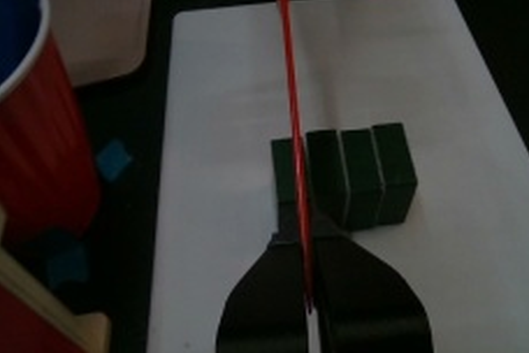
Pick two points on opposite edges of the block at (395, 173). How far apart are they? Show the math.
Physical size: about 2.0 cm
Edges: (382, 174), (415, 172)
Apparent size = sqrt((415 - 382)^2 + (174 - 172)^2) = 33 px
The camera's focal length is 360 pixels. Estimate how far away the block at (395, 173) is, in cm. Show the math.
Depth = focal length * physical size / apparent size = 360 * 2.0 / 33 = 21.8 cm
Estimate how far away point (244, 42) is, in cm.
32.2
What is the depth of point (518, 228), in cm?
23.0
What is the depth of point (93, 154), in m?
0.27
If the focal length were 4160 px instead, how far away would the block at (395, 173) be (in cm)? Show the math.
Depth = focal length * physical size / apparent size = 4160 * 2.0 / 33 = 252.1 cm
